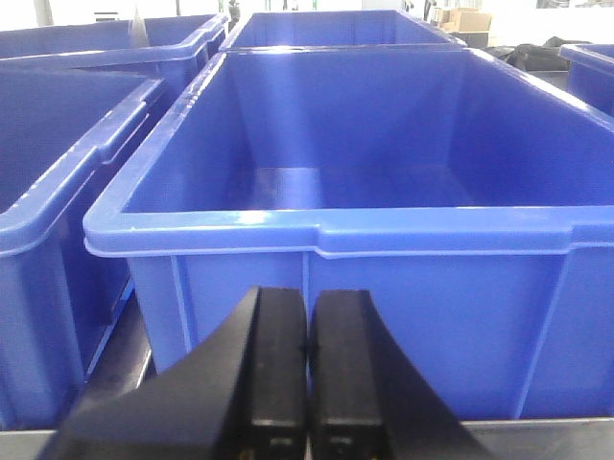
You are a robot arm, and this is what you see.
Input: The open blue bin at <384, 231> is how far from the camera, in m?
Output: The depth of the open blue bin at <384, 231> is 0.236 meters.
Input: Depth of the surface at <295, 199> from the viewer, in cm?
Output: Looking through the camera, the surface at <295, 199> is about 61.5 centimeters away.
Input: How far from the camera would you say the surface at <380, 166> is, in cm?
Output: From the lens, the surface at <380, 166> is about 70.1 centimeters away.
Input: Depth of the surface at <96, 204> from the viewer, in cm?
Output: The range from the camera to the surface at <96, 204> is 25.5 centimeters.
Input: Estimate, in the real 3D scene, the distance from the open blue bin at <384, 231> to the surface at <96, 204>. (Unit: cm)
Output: Measured point to point, the open blue bin at <384, 231> and the surface at <96, 204> are 15.3 centimeters apart.
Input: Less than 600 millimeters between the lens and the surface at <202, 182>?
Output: yes
